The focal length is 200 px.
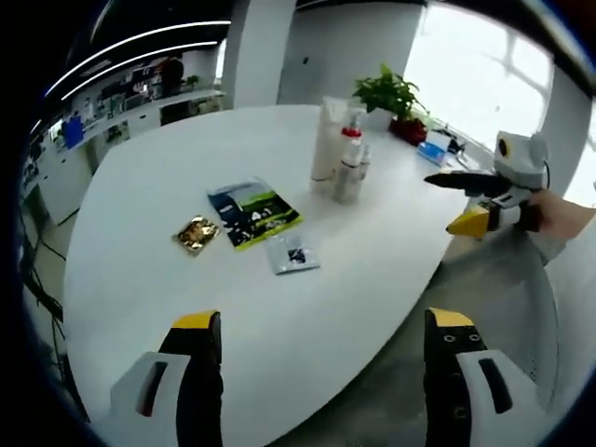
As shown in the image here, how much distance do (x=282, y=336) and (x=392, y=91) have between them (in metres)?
1.10

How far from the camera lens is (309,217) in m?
0.33

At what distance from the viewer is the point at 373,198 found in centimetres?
40.6

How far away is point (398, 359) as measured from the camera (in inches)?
7.08

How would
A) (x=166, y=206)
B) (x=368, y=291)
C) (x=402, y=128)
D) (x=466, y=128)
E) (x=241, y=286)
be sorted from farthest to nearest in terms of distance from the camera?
1. (x=466, y=128)
2. (x=402, y=128)
3. (x=166, y=206)
4. (x=368, y=291)
5. (x=241, y=286)

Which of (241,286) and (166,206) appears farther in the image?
(166,206)

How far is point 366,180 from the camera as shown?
0.46 metres

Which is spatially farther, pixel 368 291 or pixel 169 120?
pixel 169 120

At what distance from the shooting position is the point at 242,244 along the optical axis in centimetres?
26.3

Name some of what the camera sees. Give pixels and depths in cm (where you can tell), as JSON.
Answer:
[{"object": "white table", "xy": [141, 177]}, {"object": "gold sachet", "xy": [195, 233], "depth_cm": 25.8}, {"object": "tall white tube", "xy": [328, 140], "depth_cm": 30.2}, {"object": "red collar", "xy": [351, 132], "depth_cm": 32.0}, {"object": "dark green packet", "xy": [253, 212], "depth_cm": 30.8}, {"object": "small clear sachet", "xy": [292, 253]}]

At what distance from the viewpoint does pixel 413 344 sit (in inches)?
7.71

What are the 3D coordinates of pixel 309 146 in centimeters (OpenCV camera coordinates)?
(-2.5, -25.1, 55.8)

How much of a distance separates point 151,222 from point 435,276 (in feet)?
1.63

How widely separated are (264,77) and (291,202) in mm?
2808

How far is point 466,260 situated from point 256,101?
3.01 m

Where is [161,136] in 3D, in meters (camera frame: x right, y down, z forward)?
(-0.637, -0.380, 0.542)

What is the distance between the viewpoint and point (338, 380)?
0.16m

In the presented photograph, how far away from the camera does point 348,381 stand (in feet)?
0.52
